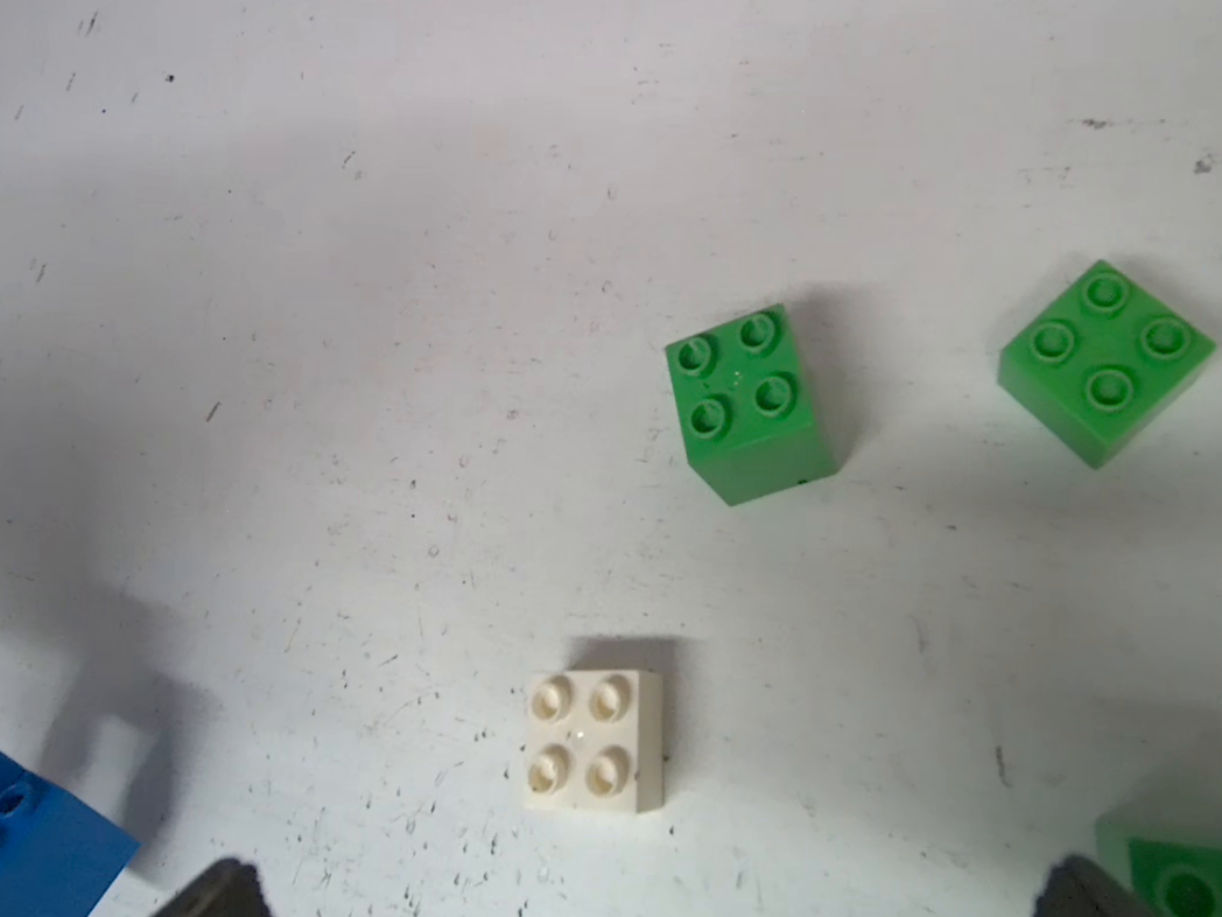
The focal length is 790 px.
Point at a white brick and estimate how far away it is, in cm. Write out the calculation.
Pixel: (595, 742)
Edge pixels: (529, 741), (662, 741)
Size in pixels = 662 - 529 = 133 px
Physical size ≈ 3.4 cm
Distance from the camera = focal length × physical size / size in pixels = 790 × 3.4 / 133 = 20.2 cm
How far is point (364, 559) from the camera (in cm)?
26.4
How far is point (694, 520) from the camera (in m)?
0.227
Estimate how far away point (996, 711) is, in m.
0.186
